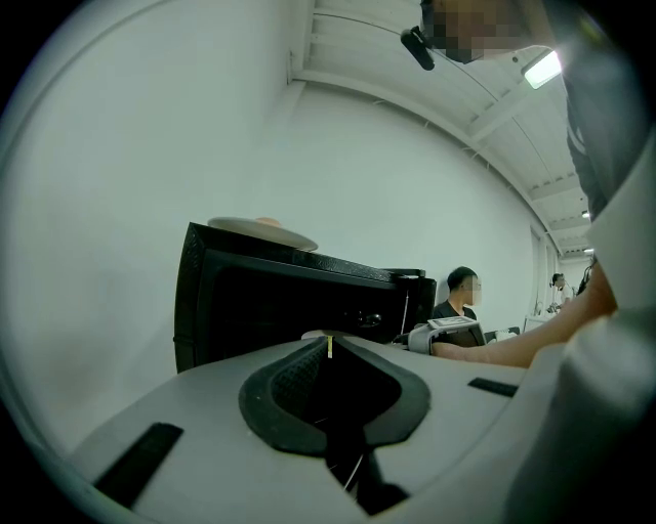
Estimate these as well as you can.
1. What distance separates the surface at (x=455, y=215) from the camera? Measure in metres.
1.194
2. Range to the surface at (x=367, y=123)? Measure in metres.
1.088
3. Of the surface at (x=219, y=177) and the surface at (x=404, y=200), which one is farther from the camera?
surface at (x=404, y=200)
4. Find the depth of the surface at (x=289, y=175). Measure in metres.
0.954
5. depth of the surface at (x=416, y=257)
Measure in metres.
1.100
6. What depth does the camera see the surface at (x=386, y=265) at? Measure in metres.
1.058
